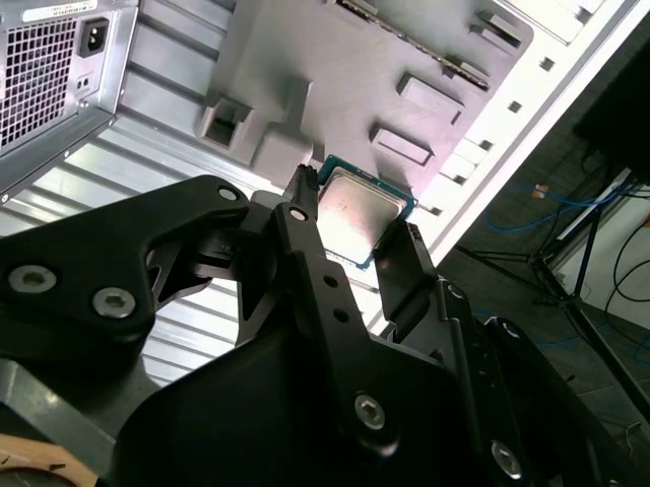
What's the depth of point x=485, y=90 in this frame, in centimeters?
31.5 centimeters
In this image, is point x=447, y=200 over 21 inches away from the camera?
No
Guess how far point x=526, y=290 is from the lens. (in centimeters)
158.0 centimeters
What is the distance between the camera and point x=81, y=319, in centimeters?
6.1 centimeters
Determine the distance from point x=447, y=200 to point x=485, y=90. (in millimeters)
119 millimeters
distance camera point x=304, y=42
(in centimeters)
31.7 centimeters
